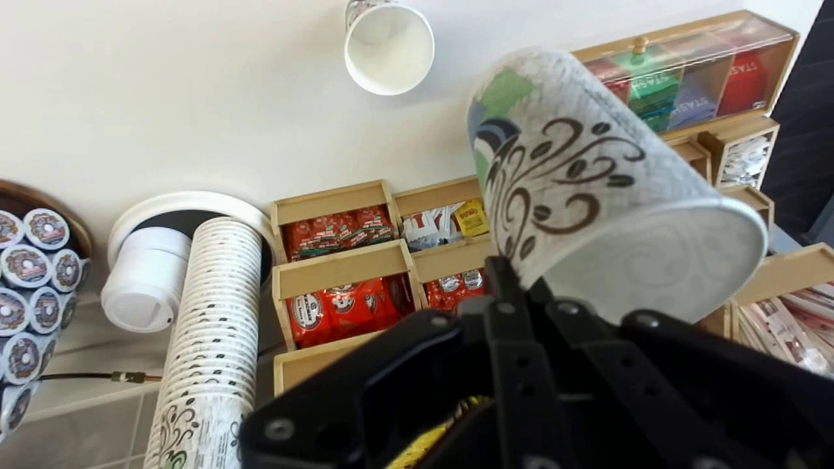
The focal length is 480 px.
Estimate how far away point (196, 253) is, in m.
0.608
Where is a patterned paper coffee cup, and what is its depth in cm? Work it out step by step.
Location: (554, 143)
Edges: (524, 288), (655, 134)
Span in pixels = √((655 - 524)² + (288 - 134)²) = 202 px
Real span ≈ 6.4 cm
Distance from the camera = focal length × real span / span in pixels = 480 × 6.4 / 202 = 15.2 cm
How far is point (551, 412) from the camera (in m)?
0.081
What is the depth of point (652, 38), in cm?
63.5
